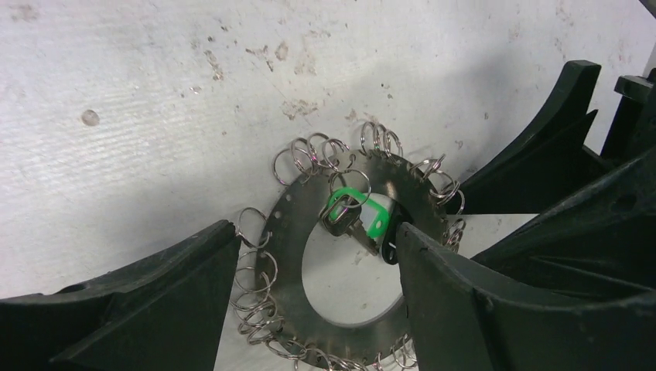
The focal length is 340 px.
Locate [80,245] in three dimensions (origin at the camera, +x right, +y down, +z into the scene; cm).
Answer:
(-11.0, 2.5, 14.8)

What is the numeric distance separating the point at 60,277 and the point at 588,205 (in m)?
0.237

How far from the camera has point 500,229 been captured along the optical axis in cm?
27.6

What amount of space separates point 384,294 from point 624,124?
0.174 meters

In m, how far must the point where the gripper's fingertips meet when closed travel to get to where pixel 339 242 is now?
0.062

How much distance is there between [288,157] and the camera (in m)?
0.191

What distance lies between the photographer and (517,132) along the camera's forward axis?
281 millimetres

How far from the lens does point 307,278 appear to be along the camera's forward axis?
0.654ft

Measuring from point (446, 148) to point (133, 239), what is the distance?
0.679 ft

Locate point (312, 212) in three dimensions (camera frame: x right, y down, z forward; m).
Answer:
(-0.008, 0.013, 0.197)

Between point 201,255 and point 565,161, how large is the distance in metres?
0.222

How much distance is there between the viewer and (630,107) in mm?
185

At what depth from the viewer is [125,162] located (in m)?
0.155

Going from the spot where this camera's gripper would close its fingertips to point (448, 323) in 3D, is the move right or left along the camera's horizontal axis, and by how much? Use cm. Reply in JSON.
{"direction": "right", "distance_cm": 3.6}

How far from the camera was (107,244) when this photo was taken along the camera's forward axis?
153 mm

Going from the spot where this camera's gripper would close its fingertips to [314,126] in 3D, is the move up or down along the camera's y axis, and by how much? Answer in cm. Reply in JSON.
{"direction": "up", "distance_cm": 5.4}

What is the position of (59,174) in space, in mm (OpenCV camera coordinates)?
(-116, -7, 144)

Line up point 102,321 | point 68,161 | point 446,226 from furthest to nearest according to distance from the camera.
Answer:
1. point 446,226
2. point 68,161
3. point 102,321

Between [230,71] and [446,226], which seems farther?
[446,226]

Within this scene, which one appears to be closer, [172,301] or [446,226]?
[172,301]

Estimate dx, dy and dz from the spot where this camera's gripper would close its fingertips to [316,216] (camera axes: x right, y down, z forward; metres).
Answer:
(0.000, -0.001, 0.050)

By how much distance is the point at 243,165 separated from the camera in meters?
0.179

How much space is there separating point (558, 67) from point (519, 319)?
33.8 centimetres

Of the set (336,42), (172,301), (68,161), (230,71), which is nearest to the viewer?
(172,301)

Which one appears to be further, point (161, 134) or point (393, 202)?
point (393, 202)

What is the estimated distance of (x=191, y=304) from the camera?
0.334 ft

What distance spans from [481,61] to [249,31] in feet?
0.594
